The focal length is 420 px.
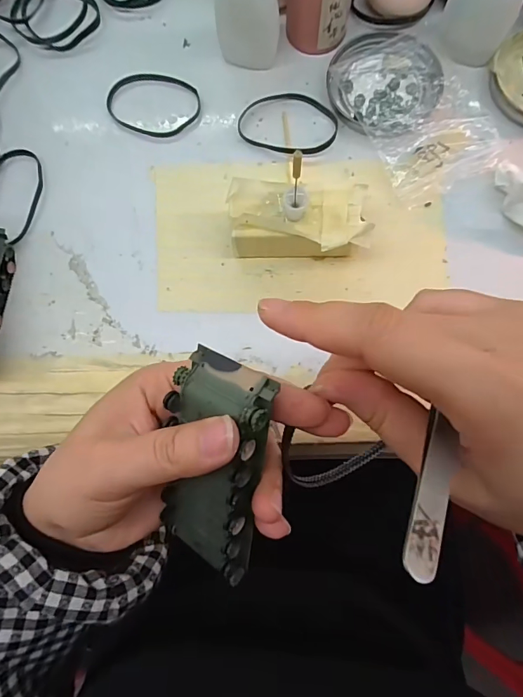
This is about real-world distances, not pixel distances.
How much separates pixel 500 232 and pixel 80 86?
0.316 m

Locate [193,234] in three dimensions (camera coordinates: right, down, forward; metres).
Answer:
(-0.047, -0.079, 0.292)

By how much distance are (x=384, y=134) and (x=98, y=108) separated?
0.206m

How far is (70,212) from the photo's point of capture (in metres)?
0.299

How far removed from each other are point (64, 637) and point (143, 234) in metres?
0.243

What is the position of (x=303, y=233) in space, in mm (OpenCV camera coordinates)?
(25, -69, 253)

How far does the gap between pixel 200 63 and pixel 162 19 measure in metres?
0.050

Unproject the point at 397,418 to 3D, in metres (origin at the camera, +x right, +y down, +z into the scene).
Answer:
(0.048, 0.025, 0.150)

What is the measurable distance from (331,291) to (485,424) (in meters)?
0.174

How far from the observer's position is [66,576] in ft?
0.611

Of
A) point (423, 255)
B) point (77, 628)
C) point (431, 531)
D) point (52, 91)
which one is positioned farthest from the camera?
point (52, 91)

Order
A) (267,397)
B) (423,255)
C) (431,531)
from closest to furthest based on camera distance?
(431,531), (267,397), (423,255)

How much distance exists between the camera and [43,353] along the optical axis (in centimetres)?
28.1

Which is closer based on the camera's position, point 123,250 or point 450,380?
point 450,380

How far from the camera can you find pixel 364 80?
0.303 metres

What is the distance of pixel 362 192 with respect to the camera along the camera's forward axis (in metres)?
0.258

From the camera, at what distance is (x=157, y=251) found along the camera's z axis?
292 millimetres

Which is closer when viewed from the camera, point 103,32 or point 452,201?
point 452,201

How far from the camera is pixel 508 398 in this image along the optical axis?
115 mm

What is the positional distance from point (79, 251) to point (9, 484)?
0.530ft

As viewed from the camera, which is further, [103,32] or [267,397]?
[103,32]

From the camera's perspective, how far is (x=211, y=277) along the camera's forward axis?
28.5 centimetres

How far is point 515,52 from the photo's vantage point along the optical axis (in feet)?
1.003
